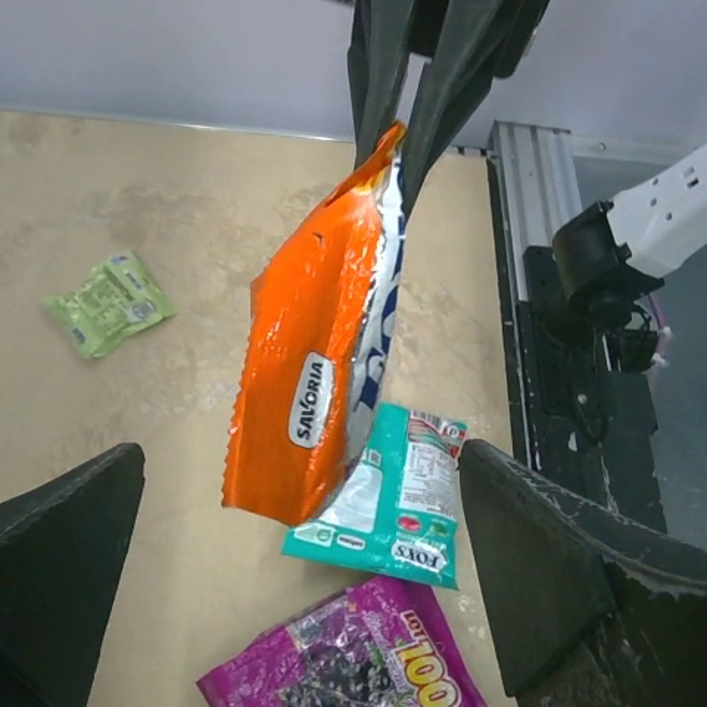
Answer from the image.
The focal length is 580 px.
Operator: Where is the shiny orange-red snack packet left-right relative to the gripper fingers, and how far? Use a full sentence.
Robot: Relative to the jaws, the side-to-side position of the shiny orange-red snack packet is 7 millimetres to the right.
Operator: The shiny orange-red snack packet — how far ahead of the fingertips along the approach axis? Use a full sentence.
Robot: The approach depth from the fingertips to the shiny orange-red snack packet is about 29 millimetres.
